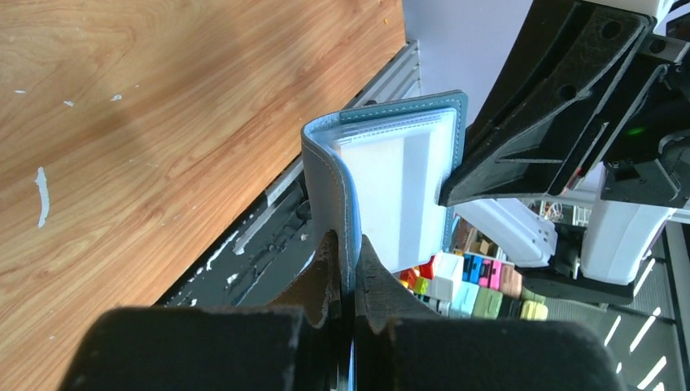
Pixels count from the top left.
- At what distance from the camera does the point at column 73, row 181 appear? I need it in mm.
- Roughly 205 mm.
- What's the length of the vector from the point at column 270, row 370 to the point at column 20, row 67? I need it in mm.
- Roughly 232 mm.
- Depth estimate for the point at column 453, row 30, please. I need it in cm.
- Roughly 60.7 cm.
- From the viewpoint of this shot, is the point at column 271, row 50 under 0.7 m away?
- Yes.
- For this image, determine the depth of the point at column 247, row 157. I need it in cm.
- Roughly 32.6 cm.
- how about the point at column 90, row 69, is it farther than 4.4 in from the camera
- Yes.
